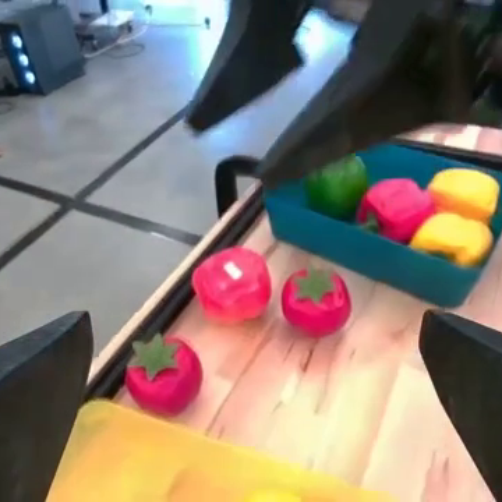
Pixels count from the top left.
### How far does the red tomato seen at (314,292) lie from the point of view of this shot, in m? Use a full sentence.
From the viewpoint of this photo, the red tomato seen at (314,292) is 0.424 m away.

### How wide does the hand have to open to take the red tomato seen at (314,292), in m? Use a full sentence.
The span of the red tomato seen at (314,292) from edge to edge is 0.064 m.

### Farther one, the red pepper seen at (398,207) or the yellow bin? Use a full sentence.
Depth comparison of the red pepper seen at (398,207) and the yellow bin: the farther is the red pepper.

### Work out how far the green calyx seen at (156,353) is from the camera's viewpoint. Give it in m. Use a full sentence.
The green calyx seen at (156,353) sits 0.387 m from the camera.

